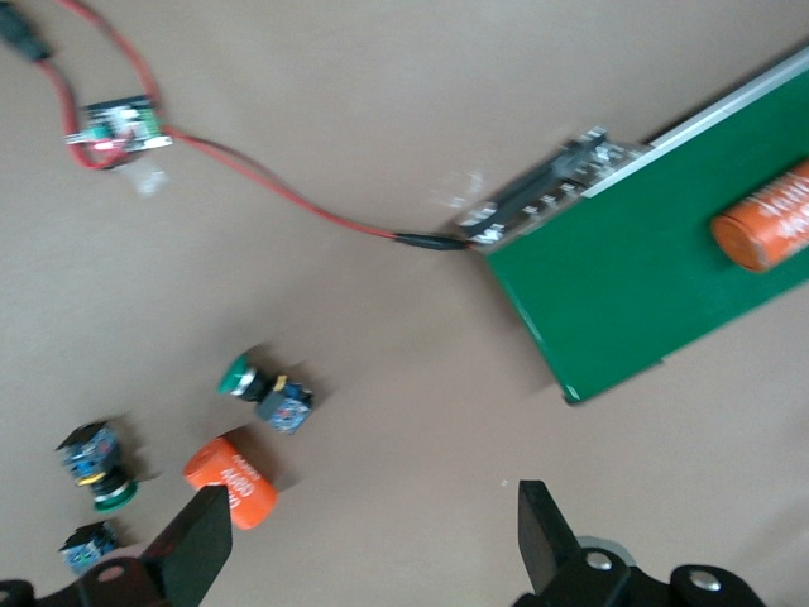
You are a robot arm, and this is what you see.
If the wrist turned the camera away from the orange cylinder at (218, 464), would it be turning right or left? Right.
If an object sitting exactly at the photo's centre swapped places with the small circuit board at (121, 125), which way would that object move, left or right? Left.
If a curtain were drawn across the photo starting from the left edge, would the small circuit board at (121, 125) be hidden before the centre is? Yes.
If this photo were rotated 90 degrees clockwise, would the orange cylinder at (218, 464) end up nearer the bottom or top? Top.
